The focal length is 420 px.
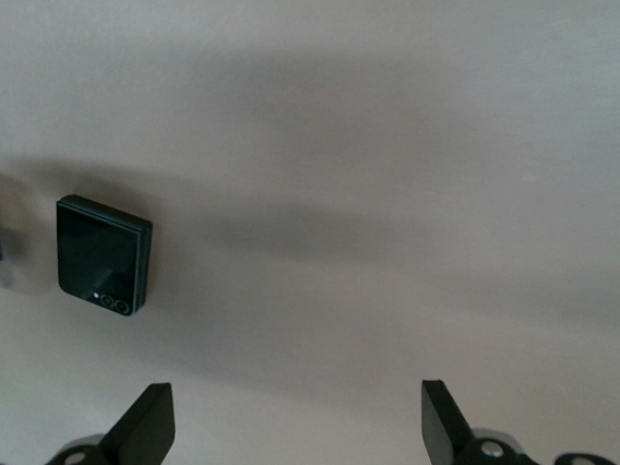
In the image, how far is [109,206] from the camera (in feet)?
1.075

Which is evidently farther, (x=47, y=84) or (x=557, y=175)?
(x=47, y=84)

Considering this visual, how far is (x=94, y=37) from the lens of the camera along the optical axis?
0.283 m

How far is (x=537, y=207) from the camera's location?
24.7cm

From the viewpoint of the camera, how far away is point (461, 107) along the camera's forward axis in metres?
0.238

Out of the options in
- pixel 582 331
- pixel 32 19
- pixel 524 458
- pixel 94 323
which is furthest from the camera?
pixel 94 323

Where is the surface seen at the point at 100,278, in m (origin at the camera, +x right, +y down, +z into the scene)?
(-0.166, 0.037, 0.339)

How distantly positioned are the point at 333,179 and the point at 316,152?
21 mm

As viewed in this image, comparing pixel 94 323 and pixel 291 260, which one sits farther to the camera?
pixel 94 323

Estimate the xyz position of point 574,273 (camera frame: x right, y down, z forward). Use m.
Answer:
(0.164, 0.025, 0.254)

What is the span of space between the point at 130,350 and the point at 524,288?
330mm

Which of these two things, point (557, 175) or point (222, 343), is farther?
point (222, 343)

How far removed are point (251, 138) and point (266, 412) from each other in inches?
9.27

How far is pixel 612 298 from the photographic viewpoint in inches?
9.98

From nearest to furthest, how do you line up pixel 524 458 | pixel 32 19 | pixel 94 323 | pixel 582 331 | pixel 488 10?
pixel 524 458, pixel 488 10, pixel 582 331, pixel 32 19, pixel 94 323

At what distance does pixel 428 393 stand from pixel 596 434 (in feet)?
0.804

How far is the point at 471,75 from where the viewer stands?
23.1 cm

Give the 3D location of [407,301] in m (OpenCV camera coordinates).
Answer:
(0.068, 0.048, 0.292)

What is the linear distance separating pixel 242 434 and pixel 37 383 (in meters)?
0.223

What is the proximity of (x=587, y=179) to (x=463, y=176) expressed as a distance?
0.068 metres

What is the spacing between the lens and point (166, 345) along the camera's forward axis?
37.0cm

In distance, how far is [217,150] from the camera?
28.9 centimetres

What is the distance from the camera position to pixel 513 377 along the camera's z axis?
291 mm
